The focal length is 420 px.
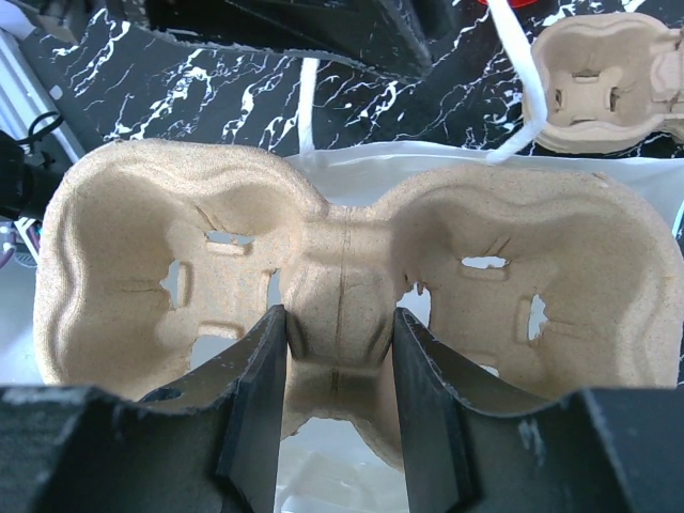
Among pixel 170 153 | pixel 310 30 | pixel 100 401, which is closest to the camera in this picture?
pixel 100 401

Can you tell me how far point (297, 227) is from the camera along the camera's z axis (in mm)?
147

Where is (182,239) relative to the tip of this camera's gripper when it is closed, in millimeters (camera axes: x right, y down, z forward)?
(-66, -28, 23)

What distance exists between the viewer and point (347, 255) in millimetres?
139

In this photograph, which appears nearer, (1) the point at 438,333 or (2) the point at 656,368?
(2) the point at 656,368

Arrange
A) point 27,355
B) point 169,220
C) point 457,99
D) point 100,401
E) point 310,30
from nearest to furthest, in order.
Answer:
point 100,401 → point 310,30 → point 169,220 → point 457,99 → point 27,355

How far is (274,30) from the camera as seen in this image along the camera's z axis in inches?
4.56

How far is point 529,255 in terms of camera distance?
0.16 metres

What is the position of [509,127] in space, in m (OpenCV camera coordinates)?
(0.160, -0.131, 0.409)

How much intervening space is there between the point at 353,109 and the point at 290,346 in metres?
0.37

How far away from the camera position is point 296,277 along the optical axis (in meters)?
0.14

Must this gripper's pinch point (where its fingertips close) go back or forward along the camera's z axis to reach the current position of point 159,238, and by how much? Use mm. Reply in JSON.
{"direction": "forward", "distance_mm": 20}

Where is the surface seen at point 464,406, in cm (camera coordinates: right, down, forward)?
(1.8, 2.2, 6.3)

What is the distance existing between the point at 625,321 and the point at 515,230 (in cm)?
4.5

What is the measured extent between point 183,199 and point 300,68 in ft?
1.24

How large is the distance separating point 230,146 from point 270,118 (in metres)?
0.37

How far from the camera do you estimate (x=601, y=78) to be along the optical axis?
367 millimetres

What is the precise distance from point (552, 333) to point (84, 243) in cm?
17.5

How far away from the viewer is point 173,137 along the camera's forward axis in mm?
507

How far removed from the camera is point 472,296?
170mm

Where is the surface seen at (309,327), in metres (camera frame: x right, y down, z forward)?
(-0.012, 0.022, 0.137)

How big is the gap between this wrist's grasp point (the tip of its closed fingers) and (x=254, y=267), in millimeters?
46

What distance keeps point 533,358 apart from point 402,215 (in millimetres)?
84

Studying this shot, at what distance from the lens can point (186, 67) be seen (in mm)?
512

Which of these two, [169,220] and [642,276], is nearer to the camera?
[642,276]

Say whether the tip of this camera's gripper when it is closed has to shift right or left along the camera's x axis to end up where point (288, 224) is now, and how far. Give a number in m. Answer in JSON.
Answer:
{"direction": "left", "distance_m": 0.020}

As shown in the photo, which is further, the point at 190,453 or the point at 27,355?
the point at 27,355
